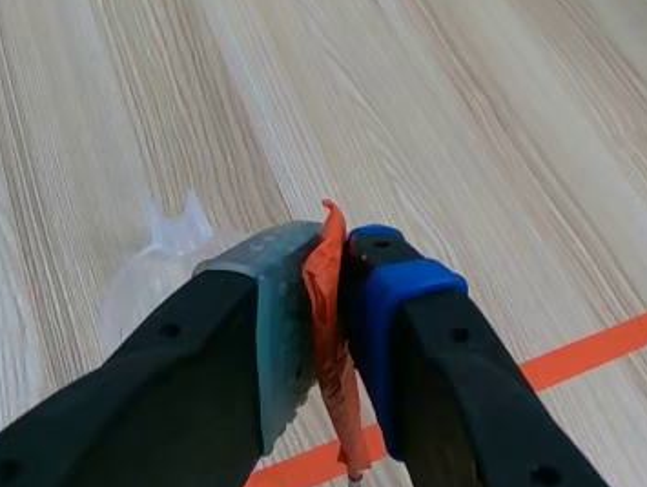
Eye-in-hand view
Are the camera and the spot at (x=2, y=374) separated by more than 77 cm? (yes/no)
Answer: no
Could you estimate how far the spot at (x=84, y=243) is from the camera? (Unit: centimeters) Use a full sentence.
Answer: From where the picture was taken, the spot at (x=84, y=243) is about 46.8 cm away.
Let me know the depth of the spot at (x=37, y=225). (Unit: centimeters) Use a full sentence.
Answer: The distance between the lens and the spot at (x=37, y=225) is 47.5 cm.
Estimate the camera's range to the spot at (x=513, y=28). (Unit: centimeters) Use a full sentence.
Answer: Looking through the camera, the spot at (x=513, y=28) is about 58.1 cm away.
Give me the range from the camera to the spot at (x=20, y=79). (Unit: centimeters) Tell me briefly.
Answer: The spot at (x=20, y=79) sits 53.5 cm from the camera.
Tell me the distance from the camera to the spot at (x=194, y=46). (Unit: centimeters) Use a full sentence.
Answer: The z-distance from the camera to the spot at (x=194, y=46) is 55.7 cm.
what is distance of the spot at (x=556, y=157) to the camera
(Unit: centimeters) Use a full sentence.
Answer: The distance between the lens and the spot at (x=556, y=157) is 51.3 cm.
